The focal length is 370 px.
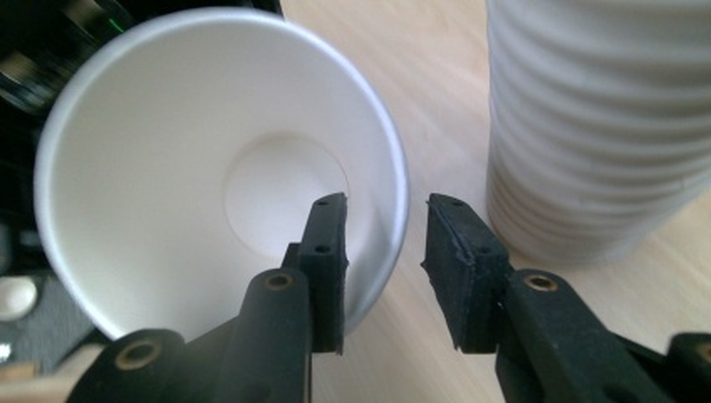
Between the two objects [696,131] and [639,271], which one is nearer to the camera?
[696,131]

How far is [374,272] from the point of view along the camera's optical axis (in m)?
0.109

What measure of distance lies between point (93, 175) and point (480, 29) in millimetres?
279

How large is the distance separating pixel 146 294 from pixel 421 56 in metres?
0.258

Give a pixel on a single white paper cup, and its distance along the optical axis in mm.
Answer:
[222, 168], 169 mm

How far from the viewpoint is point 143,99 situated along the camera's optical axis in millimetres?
134

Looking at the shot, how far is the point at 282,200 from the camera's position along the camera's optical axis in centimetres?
17.7

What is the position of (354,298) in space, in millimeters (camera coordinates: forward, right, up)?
(109, 0, -29)

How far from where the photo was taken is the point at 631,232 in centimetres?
15.6

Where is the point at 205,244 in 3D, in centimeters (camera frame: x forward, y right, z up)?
(16.3, -6.7, -1.9)

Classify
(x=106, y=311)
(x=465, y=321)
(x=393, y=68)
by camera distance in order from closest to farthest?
(x=465, y=321)
(x=106, y=311)
(x=393, y=68)

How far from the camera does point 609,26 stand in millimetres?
74

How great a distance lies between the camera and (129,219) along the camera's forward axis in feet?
0.443

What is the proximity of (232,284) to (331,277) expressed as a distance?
9.9 cm

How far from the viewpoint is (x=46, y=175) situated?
117 millimetres

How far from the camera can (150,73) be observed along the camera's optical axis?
0.424 ft

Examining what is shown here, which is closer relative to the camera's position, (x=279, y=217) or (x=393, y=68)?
(x=279, y=217)
